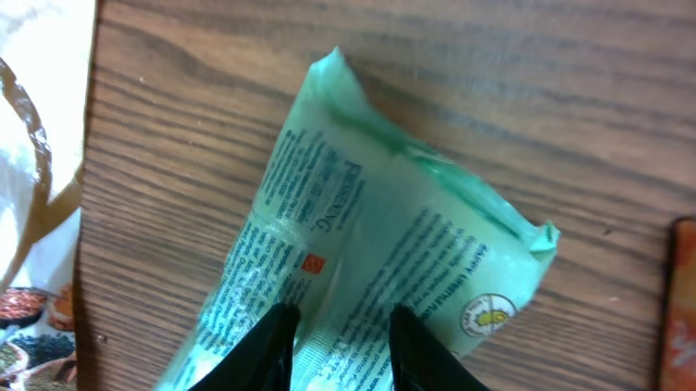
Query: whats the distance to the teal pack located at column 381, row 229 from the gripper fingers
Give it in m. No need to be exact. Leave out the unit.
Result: 0.03
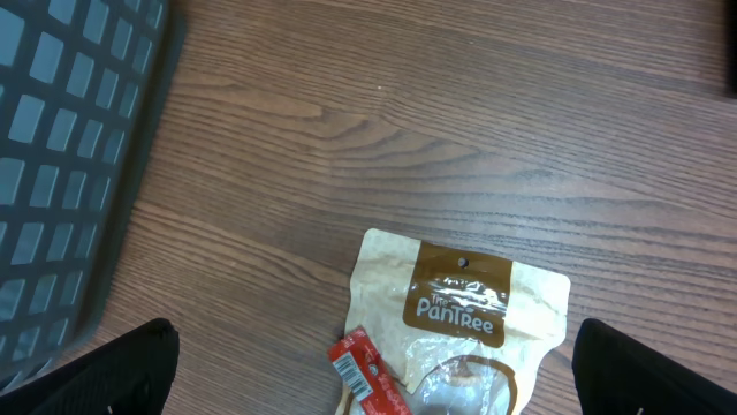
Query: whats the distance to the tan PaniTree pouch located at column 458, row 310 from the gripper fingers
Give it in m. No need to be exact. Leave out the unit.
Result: 0.19
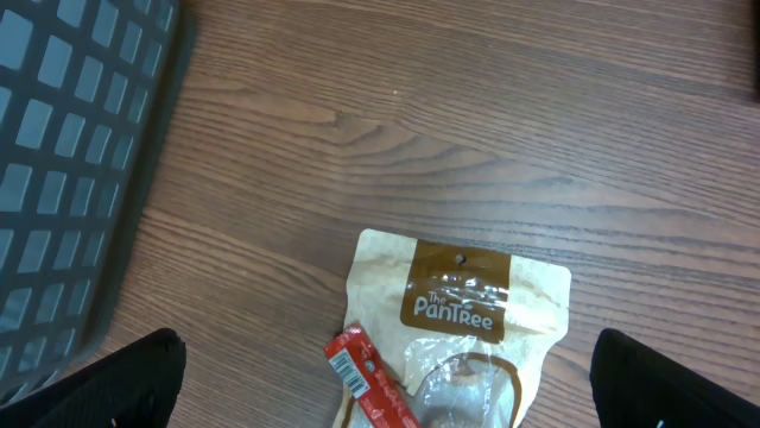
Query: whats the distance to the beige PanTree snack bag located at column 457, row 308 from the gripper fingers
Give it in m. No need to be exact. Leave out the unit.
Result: 0.19
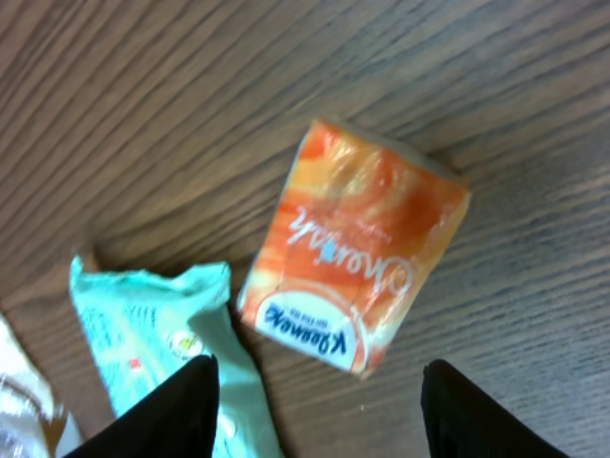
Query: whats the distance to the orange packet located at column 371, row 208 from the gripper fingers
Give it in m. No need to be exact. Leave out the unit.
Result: 0.05
